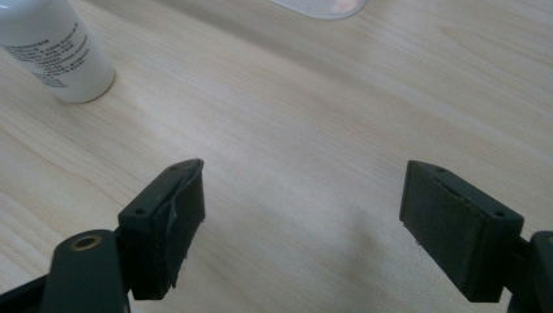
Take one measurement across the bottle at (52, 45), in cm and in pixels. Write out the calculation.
Physical size ≈ 3.1 cm
Edges: (30, 71), (79, 17)
Size in pixels = √((79 − 30)² + (71 − 17)²) = 73 px
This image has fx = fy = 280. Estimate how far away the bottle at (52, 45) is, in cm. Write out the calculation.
Distance = focal length × physical size ÷ size in pixels = 280 × 3.1 ÷ 73 = 11.9 cm
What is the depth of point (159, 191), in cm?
7.2
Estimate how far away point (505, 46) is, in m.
0.164
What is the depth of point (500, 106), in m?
0.146
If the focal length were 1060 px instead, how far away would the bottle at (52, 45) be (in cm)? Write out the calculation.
Distance = focal length × physical size ÷ size in pixels = 1060 × 3.1 ÷ 73 = 45.0 cm
